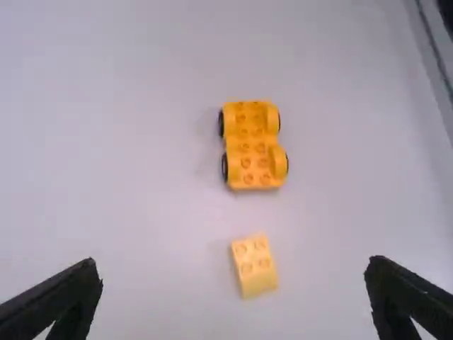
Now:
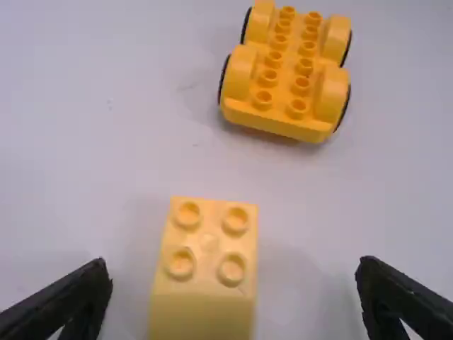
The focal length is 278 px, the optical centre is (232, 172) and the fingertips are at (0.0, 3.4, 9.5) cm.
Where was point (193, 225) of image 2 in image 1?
[244, 252]
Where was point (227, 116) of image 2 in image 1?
[233, 188]
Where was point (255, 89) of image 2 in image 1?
[244, 173]
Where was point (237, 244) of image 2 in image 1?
[263, 253]
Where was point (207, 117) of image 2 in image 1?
[216, 185]
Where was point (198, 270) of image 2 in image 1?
[253, 267]
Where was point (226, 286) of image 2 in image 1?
[264, 269]
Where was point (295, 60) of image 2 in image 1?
[255, 144]
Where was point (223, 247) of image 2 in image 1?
[258, 256]
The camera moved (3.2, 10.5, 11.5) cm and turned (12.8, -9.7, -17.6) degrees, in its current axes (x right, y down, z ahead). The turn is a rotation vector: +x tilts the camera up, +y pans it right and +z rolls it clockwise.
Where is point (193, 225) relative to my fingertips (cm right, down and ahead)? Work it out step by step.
Same point in image 1: (244, 252)
Lens distortion: small
Corrected for the turn = (244, 252) rotated by (-12.8, 9.7, 17.6) degrees = (257, 334)
Disparity in y = 334 - 225 = 109 px
Pixels from centre = 334 - 172 = 162 px
Depth = (focal length * move down - pixels from centre * move ahead) / disparity = (278 * 10.5 - 162 * 11.5) / 109 = (2919 - 1863) / 109 = 1056 / 109 = 9.7 cm
Right of the camera = (x - centre x) * depth / focal length = (193 - 232) * 9.7 / 278 = -1.4 cm
Down from the camera = (y - centre y) * depth / focal length = (225 - 172) * 9.7 / 278 = 1.8 cm
Offset = (right, down, depth) - fingertips = (-1.4, 1.8, 9.7) - (0.0, 3.4, 9.5) = (-1.4, -1.6, 0.2) cm
If I closed now, would that point be between the fingertips? maybe
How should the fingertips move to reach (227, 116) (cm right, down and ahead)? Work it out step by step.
Same point in image 1: (233, 188)
Lens distortion: small
Corrected for the turn = (233, 188) rotated by (-12.8, 9.7, 17.6) degrees = (266, 259)
Disparity in y = 259 - 116 = 143 px
Pixels from centre = 259 - 172 = 87 px
Depth = (focal length * move down - pixels from centre * move ahead) / disparity = (278 * 10.5 - 87 * 11.5) / 143 = (2919 - 1000.5) / 143 = 1918.5 / 143 = 13.4 cm
Right of the camera = (x - centre x) * depth / focal length = (227 - 232) * 13.4 / 278 = -0.2 cm
Down from the camera = (y - centre y) * depth / focal length = (116 - 172) * 13.4 / 278 = -2.7 cm
Offset = (right, down, depth) - fingertips = (-0.2, -2.7, 13.4) - (0.0, 3.4, 9.5) = (-0.2, -6.1, 3.9) cm
If I closed now, would that point be between the fingertips? no
